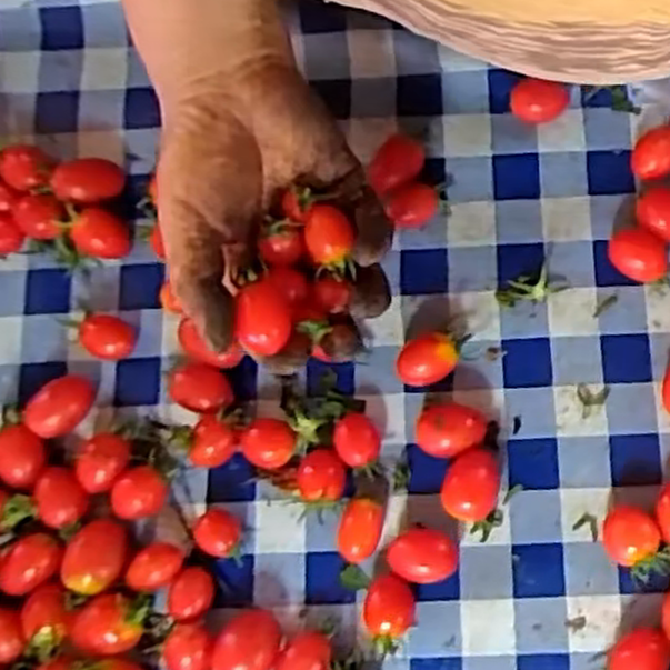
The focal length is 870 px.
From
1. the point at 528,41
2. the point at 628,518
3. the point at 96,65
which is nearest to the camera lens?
the point at 528,41

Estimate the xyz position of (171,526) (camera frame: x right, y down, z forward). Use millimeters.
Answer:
(-75, 92, 445)

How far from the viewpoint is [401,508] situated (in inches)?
16.57

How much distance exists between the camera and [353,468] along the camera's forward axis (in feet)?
1.385

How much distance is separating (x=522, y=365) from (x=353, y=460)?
93 millimetres

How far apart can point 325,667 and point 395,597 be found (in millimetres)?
43

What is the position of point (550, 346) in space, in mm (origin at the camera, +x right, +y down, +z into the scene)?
(106, 6, 416)

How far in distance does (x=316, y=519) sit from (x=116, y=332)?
0.442 ft

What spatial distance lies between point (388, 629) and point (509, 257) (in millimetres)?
185

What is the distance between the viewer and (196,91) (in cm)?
37.4

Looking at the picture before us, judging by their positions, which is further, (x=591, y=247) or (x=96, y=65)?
(x=96, y=65)

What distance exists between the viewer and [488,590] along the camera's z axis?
402 mm

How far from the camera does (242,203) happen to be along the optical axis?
0.375m

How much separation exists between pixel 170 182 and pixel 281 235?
4.8 centimetres

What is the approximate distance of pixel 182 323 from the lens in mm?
449

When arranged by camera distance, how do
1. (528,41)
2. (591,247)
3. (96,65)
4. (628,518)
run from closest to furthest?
1. (528,41)
2. (628,518)
3. (591,247)
4. (96,65)

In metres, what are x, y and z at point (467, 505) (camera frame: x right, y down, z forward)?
(0.061, 0.077, 0.393)

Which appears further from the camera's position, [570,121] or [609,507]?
[570,121]

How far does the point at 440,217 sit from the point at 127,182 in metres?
0.164

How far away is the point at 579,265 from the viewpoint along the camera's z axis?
0.422 meters

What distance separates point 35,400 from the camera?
45.1 centimetres

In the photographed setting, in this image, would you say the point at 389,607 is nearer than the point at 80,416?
Yes

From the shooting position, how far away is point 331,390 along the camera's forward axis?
1.438ft
